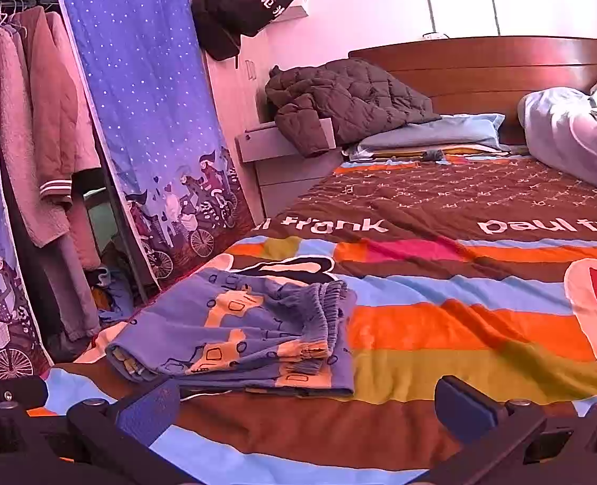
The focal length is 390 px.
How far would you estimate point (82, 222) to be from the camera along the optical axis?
997 millimetres

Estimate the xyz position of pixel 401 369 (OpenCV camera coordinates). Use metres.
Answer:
(0.087, 0.106, 0.314)

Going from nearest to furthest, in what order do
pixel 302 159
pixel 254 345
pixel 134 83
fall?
pixel 254 345 → pixel 134 83 → pixel 302 159

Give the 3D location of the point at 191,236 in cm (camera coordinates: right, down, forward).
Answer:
(-33.3, -2.3, 120.9)

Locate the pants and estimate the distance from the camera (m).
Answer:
(244, 334), 0.350 m

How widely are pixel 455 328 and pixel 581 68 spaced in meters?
1.958

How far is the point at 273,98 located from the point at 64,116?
3.982 ft

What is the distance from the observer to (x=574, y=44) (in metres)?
1.477

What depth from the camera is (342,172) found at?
1.435 m

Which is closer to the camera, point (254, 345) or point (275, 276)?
point (254, 345)

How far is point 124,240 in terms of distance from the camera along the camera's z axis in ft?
3.613

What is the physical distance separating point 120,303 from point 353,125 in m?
1.109

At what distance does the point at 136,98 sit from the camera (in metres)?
1.047

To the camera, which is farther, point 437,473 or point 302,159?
point 302,159

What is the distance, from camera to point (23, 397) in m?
0.144

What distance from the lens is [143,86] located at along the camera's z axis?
1.084m

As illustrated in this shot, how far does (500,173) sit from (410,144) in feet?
1.835

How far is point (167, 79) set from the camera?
46.62 inches
